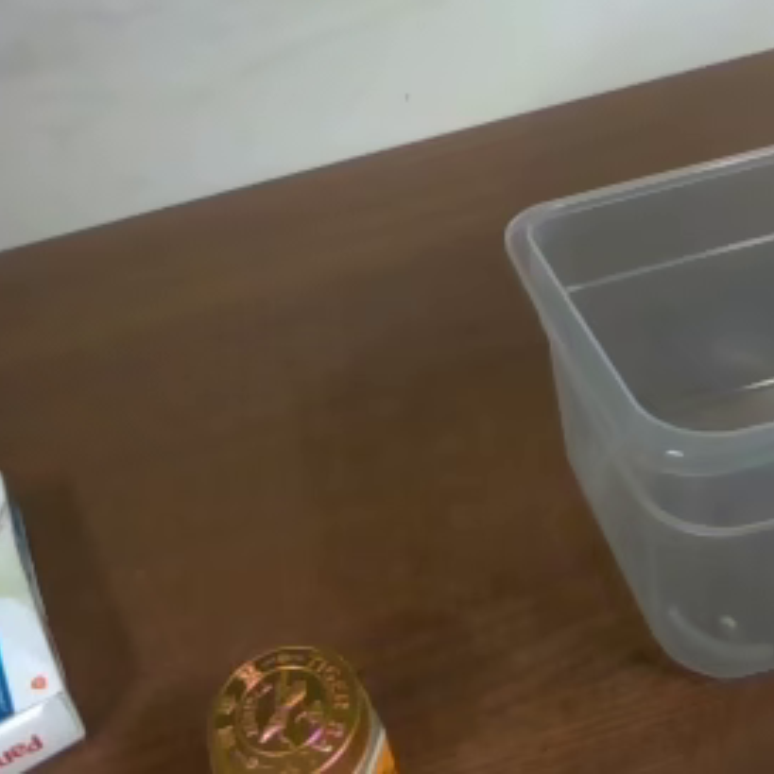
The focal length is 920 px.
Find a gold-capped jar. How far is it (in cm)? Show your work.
Location: (293, 721)
Endpoints: (211, 710), (372, 710)
Span in the image = 372 - 211 = 161 px
Actual span ~ 4.0 cm
Distance = focal length * actual span / span in the image = 920 * 4.0 / 161 = 22.9 cm
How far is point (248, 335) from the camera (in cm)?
46.5
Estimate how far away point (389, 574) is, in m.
0.317
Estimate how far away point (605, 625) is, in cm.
28.2
